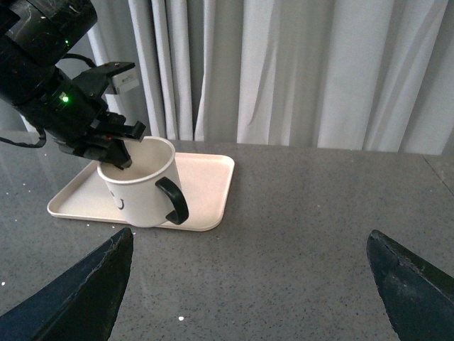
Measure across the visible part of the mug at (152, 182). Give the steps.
Physical span ≈ 8.3 cm
Endpoints: (110, 191), (178, 177)
Span in pixels = √((178 − 110)² + (191 − 177)²) = 69 px
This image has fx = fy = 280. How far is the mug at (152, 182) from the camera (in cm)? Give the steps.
Depth = focal length × physical span / span in pixels = 280 × 8.3 / 69 = 33.7 cm
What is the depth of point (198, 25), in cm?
56.1
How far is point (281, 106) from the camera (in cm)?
61.5
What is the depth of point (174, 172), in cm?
35.9
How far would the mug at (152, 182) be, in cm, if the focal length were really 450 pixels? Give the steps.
Depth = focal length × physical span / span in pixels = 450 × 8.3 / 69 = 54.1 cm
